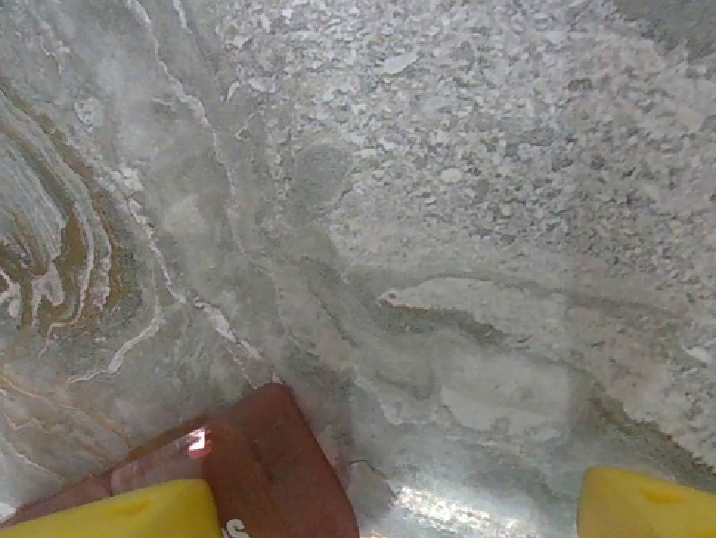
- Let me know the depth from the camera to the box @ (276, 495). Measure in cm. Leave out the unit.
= 9.1
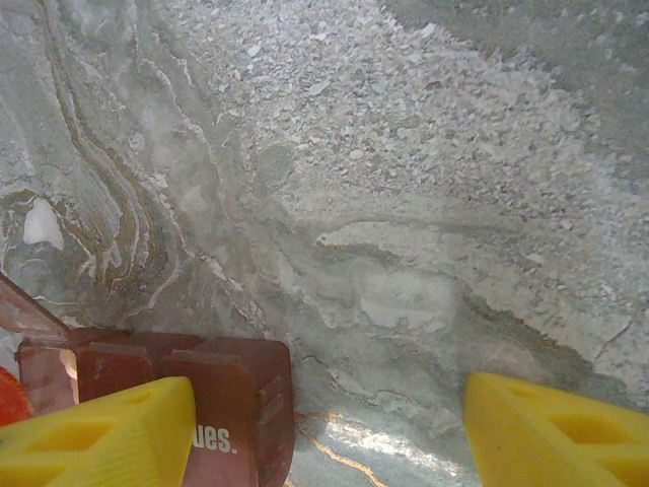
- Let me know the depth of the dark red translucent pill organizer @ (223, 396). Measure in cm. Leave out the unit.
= 9.1
